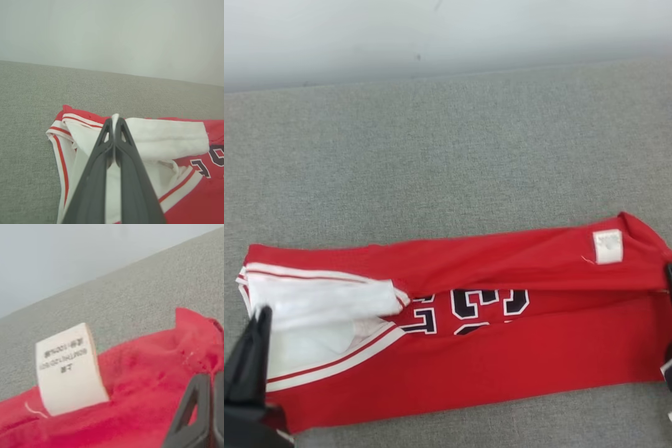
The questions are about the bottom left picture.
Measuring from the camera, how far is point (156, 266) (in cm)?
34.1

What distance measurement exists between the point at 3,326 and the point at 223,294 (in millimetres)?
262

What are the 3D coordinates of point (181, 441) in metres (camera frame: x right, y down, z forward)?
(0.016, 0.025, 0.076)

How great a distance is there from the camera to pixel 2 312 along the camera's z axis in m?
0.707

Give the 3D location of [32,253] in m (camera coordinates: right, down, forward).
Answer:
(-0.121, -0.132, 0.623)

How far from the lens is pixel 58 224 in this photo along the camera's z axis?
0.581 meters

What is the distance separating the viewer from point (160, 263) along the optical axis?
34.1 centimetres

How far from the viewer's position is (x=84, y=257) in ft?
1.972

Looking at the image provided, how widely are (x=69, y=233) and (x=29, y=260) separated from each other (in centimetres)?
8.9

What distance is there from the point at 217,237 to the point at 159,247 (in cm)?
23.7

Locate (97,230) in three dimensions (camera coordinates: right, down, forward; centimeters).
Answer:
(-1.8, -16.4, 56.8)

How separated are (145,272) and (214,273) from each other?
93mm

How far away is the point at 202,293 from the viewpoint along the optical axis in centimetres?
24.1

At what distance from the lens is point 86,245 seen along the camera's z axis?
588mm

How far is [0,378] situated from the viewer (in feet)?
0.958

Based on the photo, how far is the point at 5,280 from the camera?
666mm
